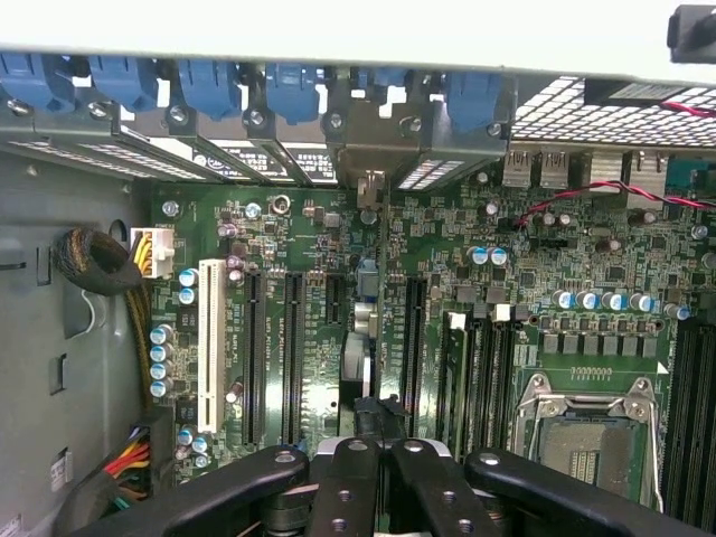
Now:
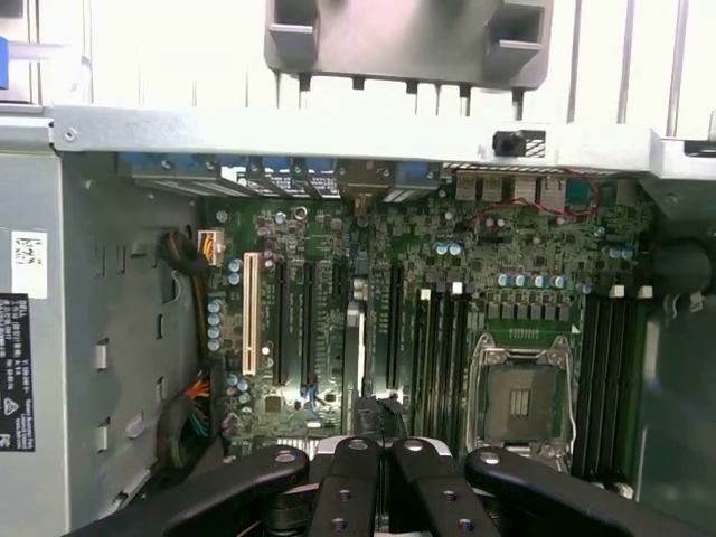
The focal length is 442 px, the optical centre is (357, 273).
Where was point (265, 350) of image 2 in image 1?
[231, 397]
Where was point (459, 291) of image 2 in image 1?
[505, 316]
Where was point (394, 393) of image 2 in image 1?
hidden
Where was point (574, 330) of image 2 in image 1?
[660, 369]
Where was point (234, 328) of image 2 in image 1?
[188, 364]
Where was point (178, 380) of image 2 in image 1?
[100, 446]
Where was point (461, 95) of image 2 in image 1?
hidden
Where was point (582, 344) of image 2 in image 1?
[671, 388]
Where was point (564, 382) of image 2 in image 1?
[645, 441]
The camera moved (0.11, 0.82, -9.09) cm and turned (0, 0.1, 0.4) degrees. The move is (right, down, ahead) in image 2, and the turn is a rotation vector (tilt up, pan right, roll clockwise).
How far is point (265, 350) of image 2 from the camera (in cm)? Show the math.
In image 1: (231, 397)
Lens distortion: small
Without the rotation = (231, 397) rotated by (0, -0.1, -0.4) degrees = (231, 398)
Parallax in y = 398 - 350 = 48 px
Pixels from centre = 398 - 273 = 125 px
Depth = (focal length * move down - pixels from centre * move ahead) / parallax = (442 * 0.82 - 125 * (-9.09)) / 48 = (362.44 - (-1136.25)) / 48 = 1498.69 / 48 = 31.2 cm
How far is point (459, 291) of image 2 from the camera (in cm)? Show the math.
In image 1: (505, 316)
Lens distortion: small
Without the rotation = (505, 316) rotated by (0, -0.1, -0.4) degrees = (504, 315)
Parallax in x = 504 - 459 = 45 px
Pixels from centre = 504 - 357 = 147 px
Depth = (focal length * move right - pixels from centre * move ahead) / parallax = (442 * 0.11 - 147 * (-9.09)) / 45 = (48.62 - (-1336.23)) / 45 = 1384.85 / 45 = 30.8 cm
